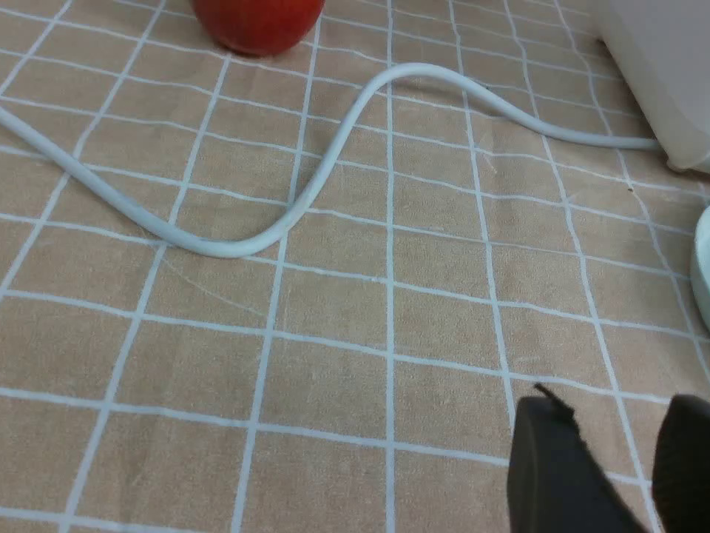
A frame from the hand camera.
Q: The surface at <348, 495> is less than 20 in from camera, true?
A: Yes.
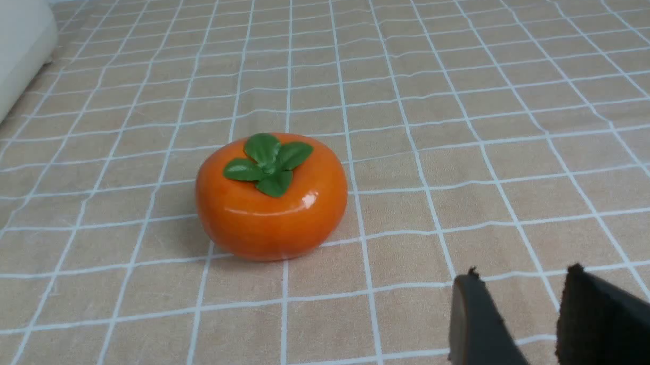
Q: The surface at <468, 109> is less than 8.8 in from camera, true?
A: No.
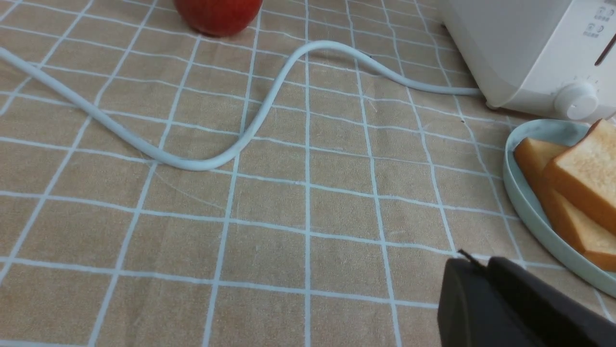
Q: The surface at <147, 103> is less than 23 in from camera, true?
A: Yes.
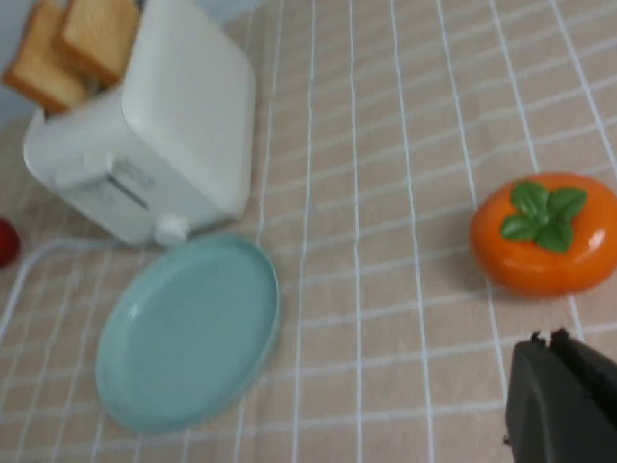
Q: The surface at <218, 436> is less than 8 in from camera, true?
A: No.
